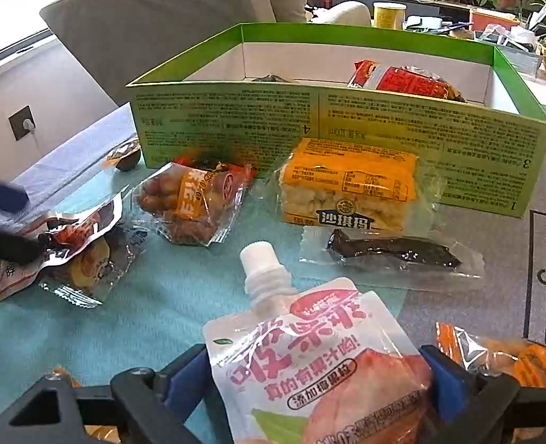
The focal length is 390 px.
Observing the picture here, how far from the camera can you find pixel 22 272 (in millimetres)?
198

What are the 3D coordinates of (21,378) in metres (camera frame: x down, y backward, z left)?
(0.073, -0.155, 0.129)

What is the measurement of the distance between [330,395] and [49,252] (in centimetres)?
17.5

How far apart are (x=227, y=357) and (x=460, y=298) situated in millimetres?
119

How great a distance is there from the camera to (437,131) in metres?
0.205

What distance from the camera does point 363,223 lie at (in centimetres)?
20.6

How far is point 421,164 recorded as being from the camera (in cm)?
22.0

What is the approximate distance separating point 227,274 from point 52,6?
2.876ft

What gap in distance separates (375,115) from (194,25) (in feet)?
1.978

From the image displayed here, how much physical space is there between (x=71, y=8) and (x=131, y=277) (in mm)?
803

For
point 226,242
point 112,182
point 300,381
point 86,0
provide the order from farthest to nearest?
point 86,0 > point 112,182 > point 226,242 > point 300,381

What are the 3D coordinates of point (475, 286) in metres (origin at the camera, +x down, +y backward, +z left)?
(0.031, -0.176, -0.101)

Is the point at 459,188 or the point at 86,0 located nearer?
the point at 459,188

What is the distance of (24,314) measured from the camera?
18.8 cm

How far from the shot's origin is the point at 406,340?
4.59 inches

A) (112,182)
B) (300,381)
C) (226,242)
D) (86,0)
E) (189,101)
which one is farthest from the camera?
(86,0)

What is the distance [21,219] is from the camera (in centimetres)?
26.3

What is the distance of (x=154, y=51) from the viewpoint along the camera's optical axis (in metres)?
0.785

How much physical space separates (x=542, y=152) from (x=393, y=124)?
0.091 metres

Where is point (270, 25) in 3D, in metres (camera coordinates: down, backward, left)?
(-0.216, -0.394, 0.007)

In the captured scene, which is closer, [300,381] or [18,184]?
[300,381]

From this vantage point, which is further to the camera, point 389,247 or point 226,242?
point 226,242

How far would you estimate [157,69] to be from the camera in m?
0.283
